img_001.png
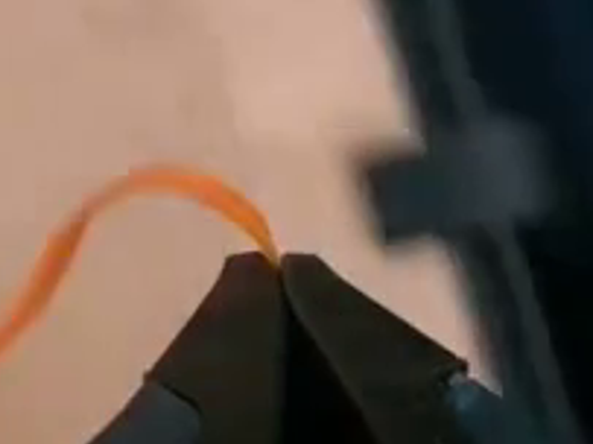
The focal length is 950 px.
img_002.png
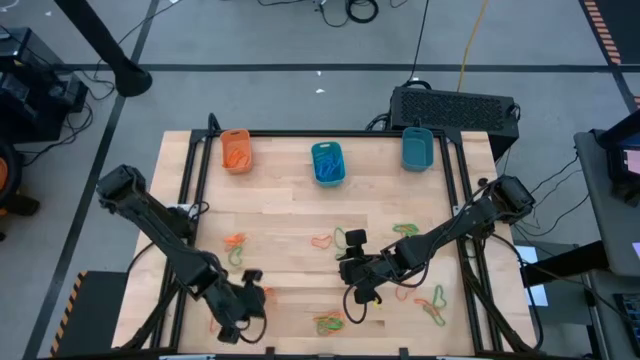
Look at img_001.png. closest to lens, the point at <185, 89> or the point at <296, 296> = the point at <296, 296>
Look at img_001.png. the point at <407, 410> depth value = 7.2 centimeters
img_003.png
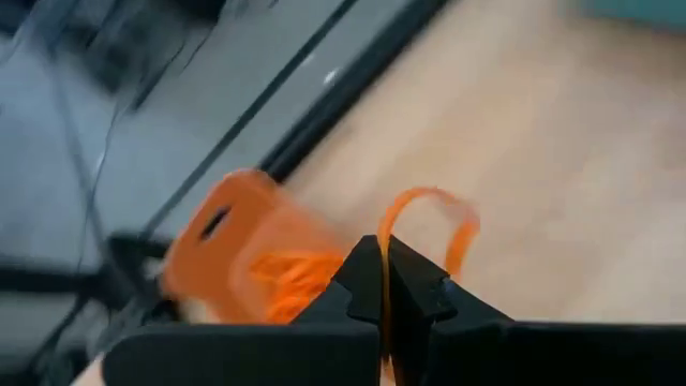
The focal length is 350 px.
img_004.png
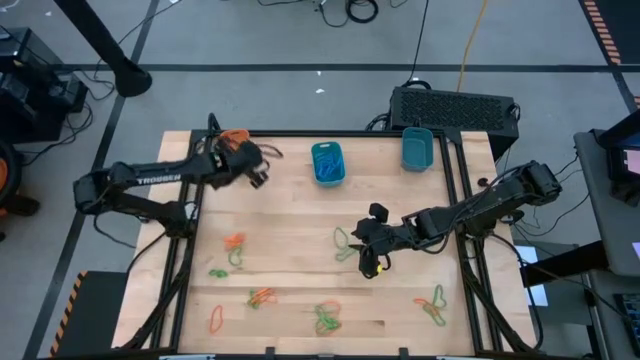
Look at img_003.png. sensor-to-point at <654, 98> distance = 19.7 centimeters
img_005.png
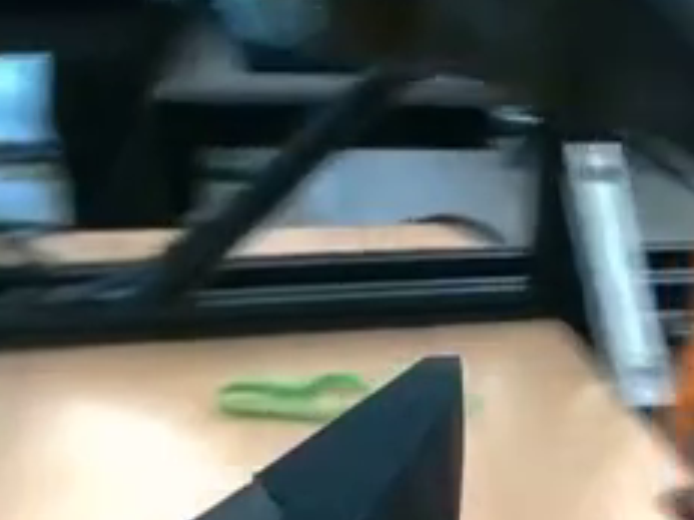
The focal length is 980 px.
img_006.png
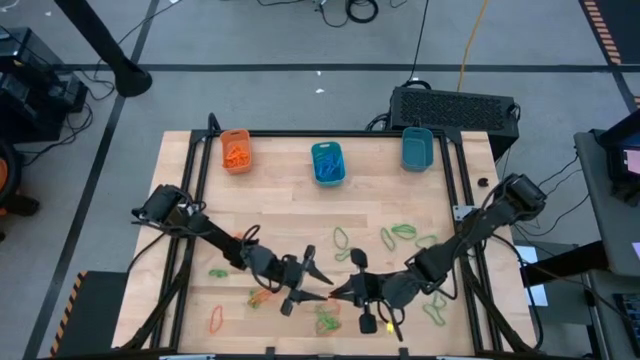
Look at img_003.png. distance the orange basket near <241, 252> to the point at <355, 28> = 150.1 centimeters
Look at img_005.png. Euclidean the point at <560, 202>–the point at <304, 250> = 17.3 centimeters
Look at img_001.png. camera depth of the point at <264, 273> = 10.2 centimeters
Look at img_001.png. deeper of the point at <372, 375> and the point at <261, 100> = the point at <261, 100>
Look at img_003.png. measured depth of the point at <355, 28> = 155.0 centimeters
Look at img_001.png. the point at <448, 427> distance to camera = 6.9 centimeters
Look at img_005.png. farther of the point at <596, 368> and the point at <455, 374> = the point at <596, 368>
